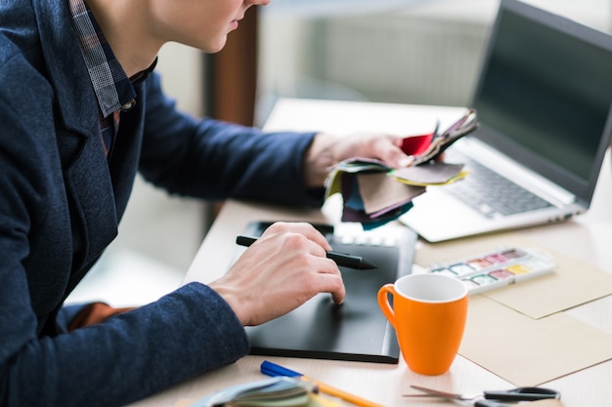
how wide would u say the orange mug at column 426, row 319 is
(Unit: m)
That'd be about 0.08 m.
In the real world, how long is the stylus pen at column 330, row 255? (Unit: m)
Maybe 0.16 m.
Do you think the watercolor paint set at column 497, row 267 or the orange mug at column 426, row 319 is closer to the camera?
Pretty sure it's the orange mug.
